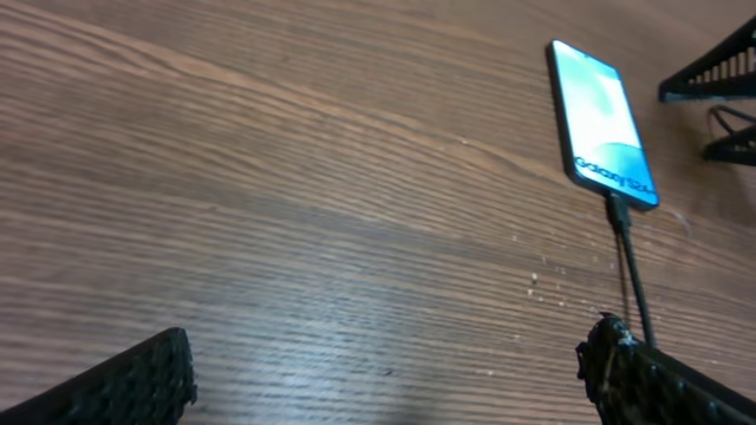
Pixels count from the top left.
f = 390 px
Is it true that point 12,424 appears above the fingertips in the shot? No.
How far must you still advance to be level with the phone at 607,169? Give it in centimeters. 18.1 cm.
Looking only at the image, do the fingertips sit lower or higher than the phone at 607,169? Lower.
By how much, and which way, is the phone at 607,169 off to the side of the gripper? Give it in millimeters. Right 159 mm.
